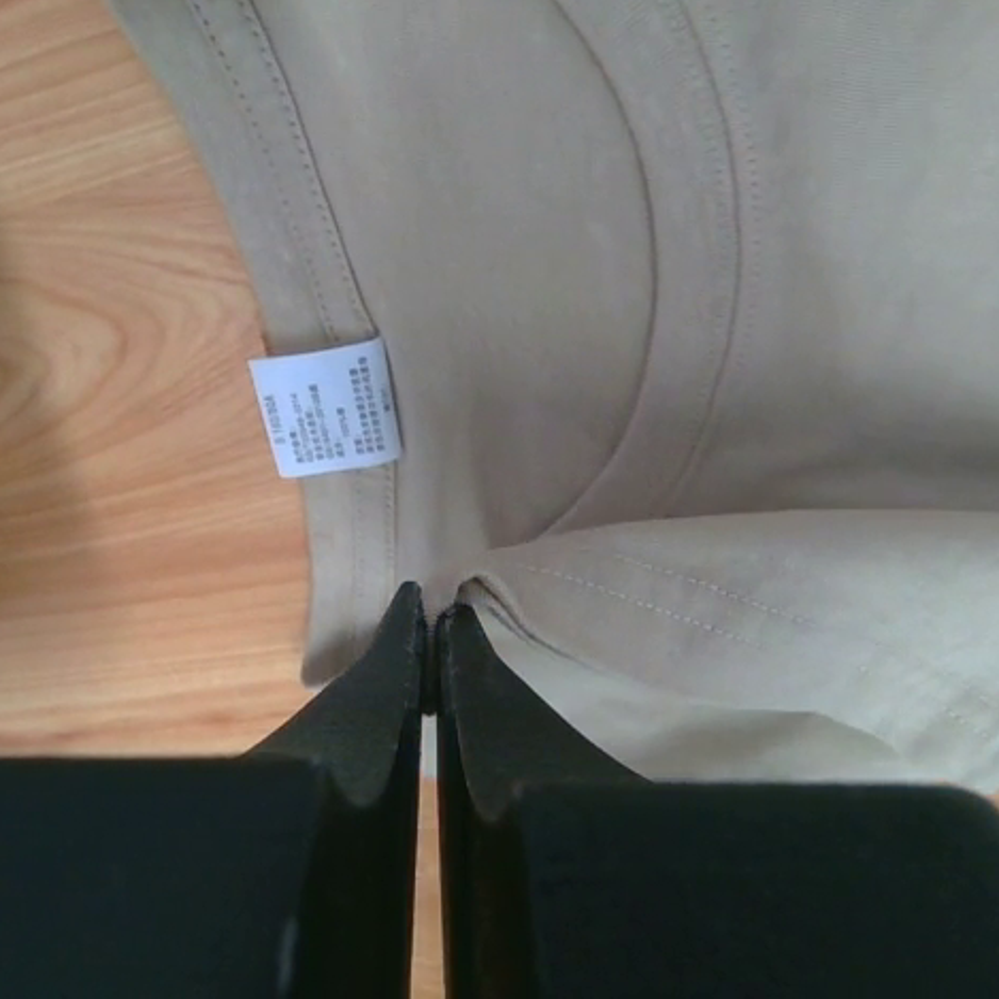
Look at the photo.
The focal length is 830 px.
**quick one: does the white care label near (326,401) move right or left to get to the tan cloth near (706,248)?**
Right.

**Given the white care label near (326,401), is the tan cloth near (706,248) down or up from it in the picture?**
Up.

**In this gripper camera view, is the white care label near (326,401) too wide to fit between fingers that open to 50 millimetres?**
No.

